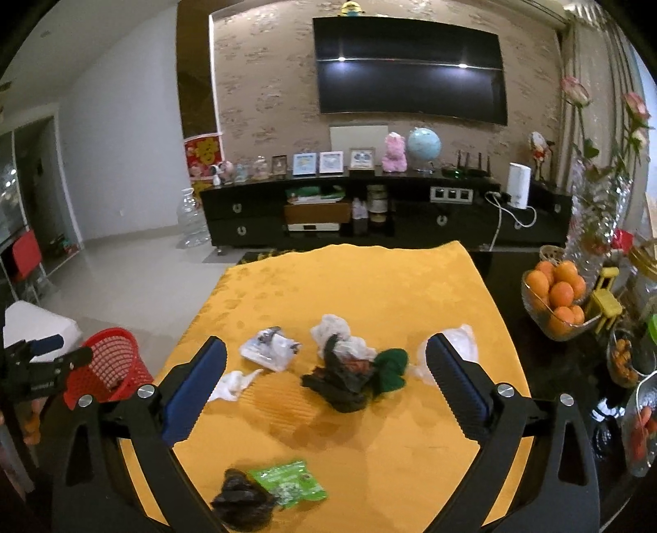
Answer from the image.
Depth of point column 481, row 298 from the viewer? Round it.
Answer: About 0.39 m from the camera.
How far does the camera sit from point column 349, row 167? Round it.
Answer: I'd estimate 1.22 m.
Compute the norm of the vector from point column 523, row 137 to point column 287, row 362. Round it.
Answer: Looks like 2.02 m.
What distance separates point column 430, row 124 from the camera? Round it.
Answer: Its depth is about 1.33 m.
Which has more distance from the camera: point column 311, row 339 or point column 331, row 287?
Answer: Point column 331, row 287, by depth.
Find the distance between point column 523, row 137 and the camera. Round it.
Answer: Close to 1.22 m.
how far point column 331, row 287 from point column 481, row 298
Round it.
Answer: roughly 0.28 m
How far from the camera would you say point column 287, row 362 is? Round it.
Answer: Maybe 0.30 m.
